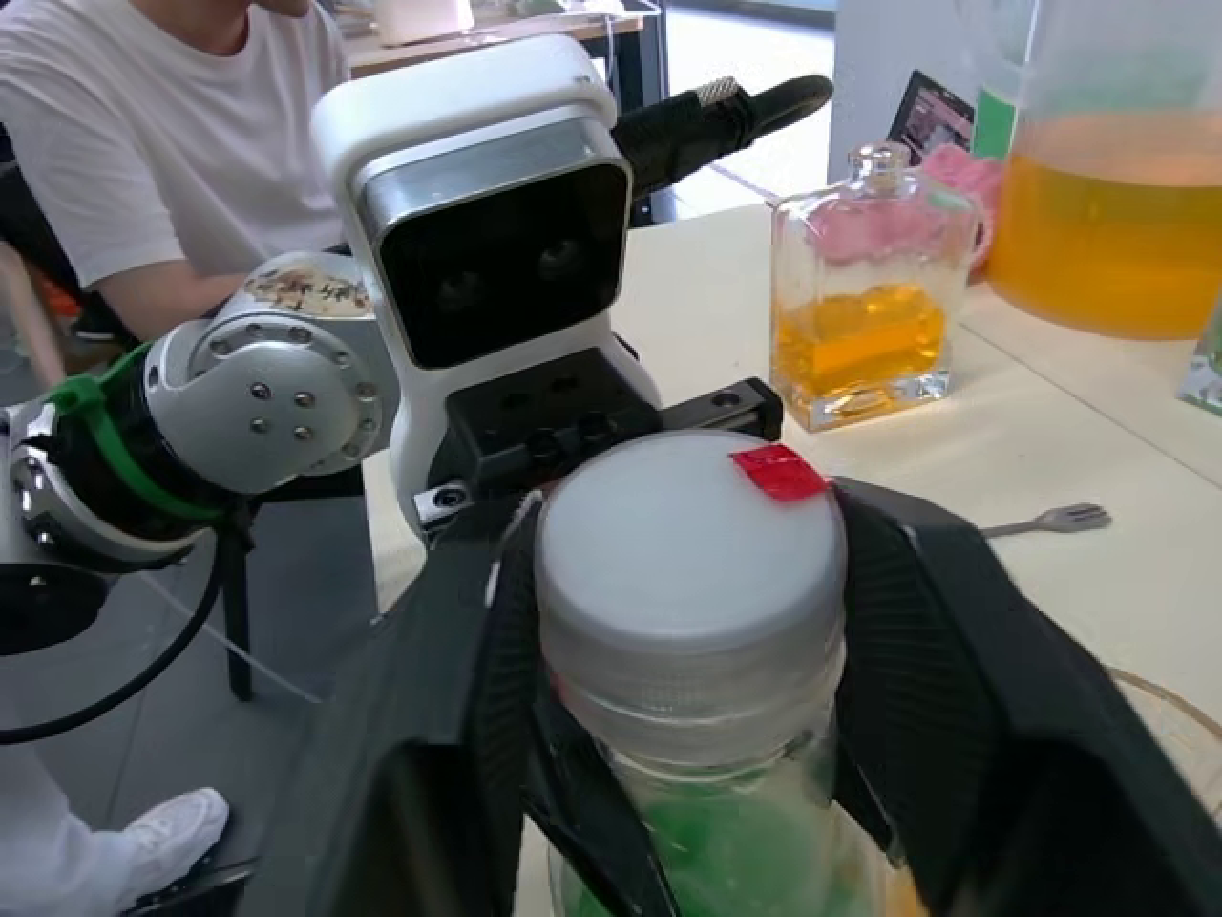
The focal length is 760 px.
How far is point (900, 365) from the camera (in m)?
0.412
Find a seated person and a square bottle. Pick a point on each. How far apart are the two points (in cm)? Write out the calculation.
Seated person: at (163, 144), depth ~ 81.6 cm
Square bottle: at (863, 306), depth ~ 39.0 cm
Gap in the image plane ~ 67.4 cm
Depth gap = 81.6 - 39.0 = 42.6 cm
Straight-line distance = sqrt(gap in the image plane**2 + depth gap**2) = sqrt(67.4**2 + 42.6**2) = 79.7 cm
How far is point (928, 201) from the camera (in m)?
0.382
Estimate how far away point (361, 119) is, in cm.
10.3
